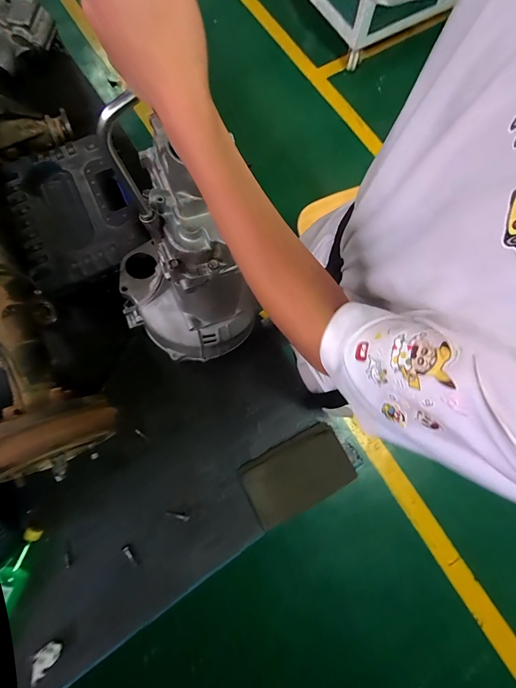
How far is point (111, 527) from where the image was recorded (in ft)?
2.265

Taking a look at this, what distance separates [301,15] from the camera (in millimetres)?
1723

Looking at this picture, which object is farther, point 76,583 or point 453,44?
point 76,583

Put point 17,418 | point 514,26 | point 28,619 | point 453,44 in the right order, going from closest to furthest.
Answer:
point 514,26 → point 453,44 → point 17,418 → point 28,619

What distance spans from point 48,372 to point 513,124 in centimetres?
72.0

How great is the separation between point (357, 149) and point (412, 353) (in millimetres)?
2172

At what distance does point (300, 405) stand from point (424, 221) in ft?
1.723

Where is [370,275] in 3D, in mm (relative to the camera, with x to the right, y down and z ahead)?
(117, -72, 339)

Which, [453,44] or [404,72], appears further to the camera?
[404,72]

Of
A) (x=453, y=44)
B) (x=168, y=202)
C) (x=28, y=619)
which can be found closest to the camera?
(x=453, y=44)

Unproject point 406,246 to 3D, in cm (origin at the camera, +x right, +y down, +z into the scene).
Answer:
(12.5, -8.2, 27.3)

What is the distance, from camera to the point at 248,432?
726 millimetres

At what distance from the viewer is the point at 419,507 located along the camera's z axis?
1.486 metres

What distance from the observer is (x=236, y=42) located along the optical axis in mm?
1665

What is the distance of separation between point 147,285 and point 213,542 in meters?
0.538

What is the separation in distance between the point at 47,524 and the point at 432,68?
3.003 feet

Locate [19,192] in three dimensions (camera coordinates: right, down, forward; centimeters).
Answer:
(-57.4, -36.7, 76.5)

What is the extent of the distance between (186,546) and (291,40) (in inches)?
92.79

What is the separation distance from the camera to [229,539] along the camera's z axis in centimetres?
67.1

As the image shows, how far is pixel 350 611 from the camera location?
126.9 cm

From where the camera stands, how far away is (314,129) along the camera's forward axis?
1920 mm

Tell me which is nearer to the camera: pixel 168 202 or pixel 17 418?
pixel 168 202

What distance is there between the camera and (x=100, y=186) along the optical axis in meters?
0.760
